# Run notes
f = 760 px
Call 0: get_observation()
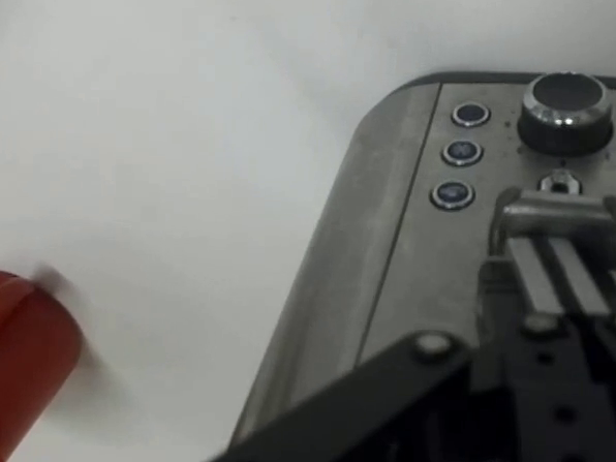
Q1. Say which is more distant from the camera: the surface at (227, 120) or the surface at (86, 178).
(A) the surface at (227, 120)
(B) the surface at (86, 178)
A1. (B) the surface at (86, 178)

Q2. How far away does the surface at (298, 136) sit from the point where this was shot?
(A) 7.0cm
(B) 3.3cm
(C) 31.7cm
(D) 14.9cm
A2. (C) 31.7cm

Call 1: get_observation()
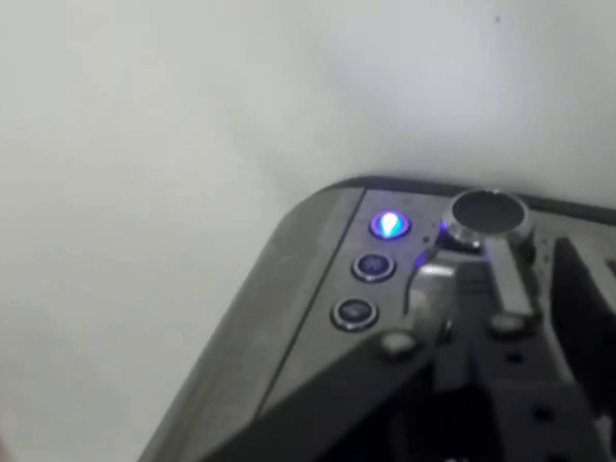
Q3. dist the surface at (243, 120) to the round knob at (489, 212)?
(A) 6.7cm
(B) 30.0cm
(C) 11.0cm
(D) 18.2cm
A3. (C) 11.0cm

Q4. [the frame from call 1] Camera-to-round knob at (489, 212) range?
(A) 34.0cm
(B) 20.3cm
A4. (B) 20.3cm

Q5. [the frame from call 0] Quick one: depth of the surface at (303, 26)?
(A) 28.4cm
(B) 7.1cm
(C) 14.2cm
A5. (A) 28.4cm

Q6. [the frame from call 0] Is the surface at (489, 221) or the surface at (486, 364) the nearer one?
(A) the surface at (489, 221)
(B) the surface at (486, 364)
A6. (B) the surface at (486, 364)

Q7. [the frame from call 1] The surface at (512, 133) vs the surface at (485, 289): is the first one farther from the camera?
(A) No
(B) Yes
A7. (B) Yes

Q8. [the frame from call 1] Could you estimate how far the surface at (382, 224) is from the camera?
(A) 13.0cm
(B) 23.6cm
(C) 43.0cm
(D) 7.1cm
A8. (B) 23.6cm

